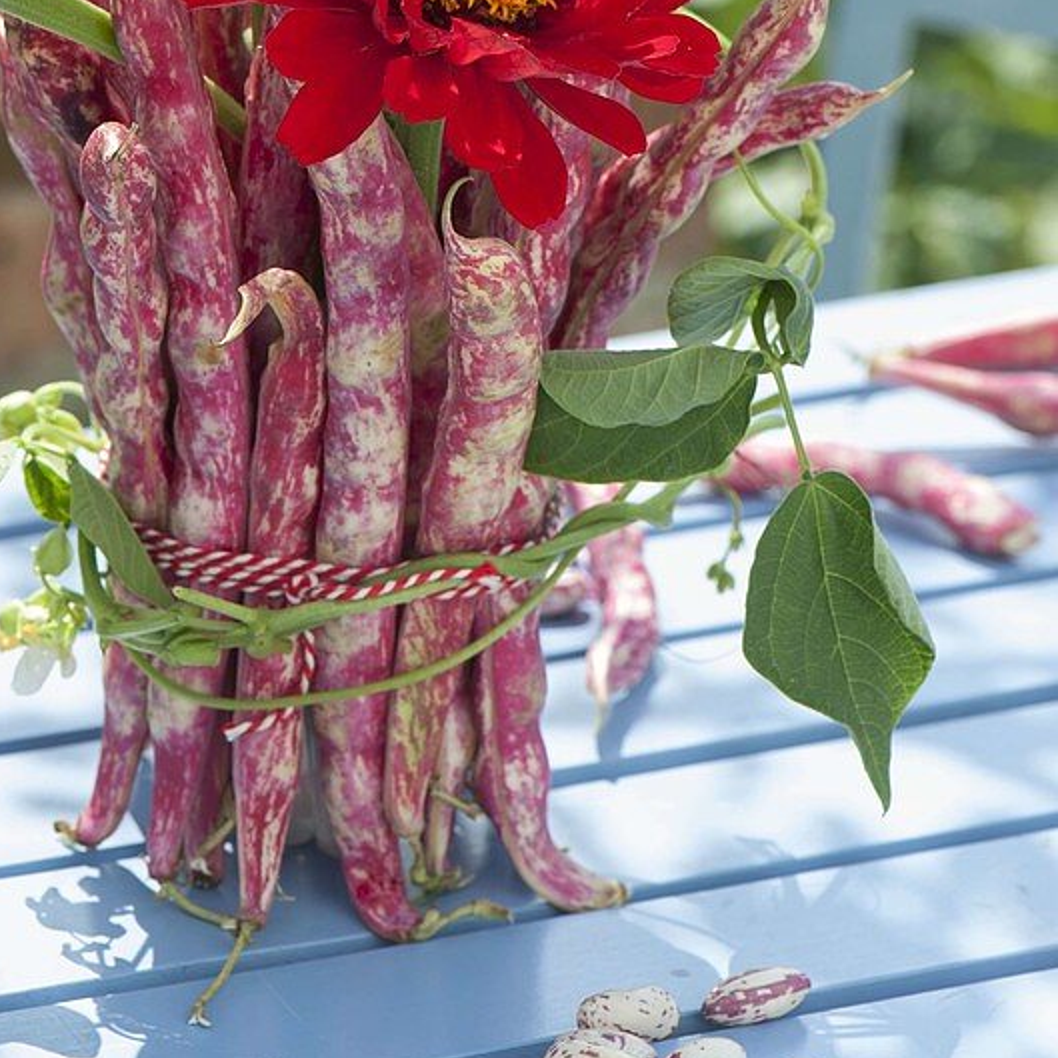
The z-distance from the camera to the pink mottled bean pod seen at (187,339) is 27.9 in.
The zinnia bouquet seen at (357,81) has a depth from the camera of 25.3 in.
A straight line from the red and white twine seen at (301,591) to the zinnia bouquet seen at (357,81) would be 4.6 in long.
